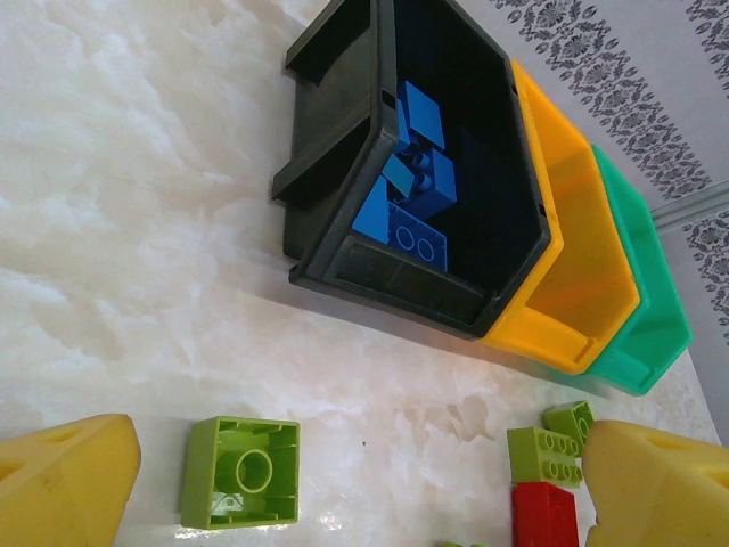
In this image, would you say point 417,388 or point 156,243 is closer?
point 156,243

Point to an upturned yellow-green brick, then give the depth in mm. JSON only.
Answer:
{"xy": [242, 471], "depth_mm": 149}

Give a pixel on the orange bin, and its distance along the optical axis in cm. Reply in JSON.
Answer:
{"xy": [570, 274], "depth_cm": 33.0}

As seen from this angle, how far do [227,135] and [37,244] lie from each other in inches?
3.89

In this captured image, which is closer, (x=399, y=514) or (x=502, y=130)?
(x=399, y=514)

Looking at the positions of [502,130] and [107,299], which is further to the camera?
[502,130]

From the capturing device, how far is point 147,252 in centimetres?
16.7

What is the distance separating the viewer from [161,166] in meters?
0.183

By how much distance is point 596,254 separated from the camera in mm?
320

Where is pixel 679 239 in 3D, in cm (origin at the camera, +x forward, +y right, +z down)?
(80.7, 58.7, -6.8)

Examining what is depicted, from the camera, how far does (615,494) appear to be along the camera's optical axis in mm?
84

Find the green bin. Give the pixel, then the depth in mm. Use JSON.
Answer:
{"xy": [649, 325], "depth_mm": 387}

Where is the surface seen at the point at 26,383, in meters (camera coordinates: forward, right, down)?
(0.129, -0.096, 0.031)

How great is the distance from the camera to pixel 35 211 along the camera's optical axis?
14.6 centimetres

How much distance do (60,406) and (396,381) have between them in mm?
148

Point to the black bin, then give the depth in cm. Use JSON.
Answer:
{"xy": [399, 279], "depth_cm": 19.9}

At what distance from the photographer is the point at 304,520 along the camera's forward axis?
0.172m

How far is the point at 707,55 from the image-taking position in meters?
0.537

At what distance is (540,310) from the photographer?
338mm

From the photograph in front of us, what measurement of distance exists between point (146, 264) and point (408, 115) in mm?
172

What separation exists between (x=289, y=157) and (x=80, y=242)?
114 mm
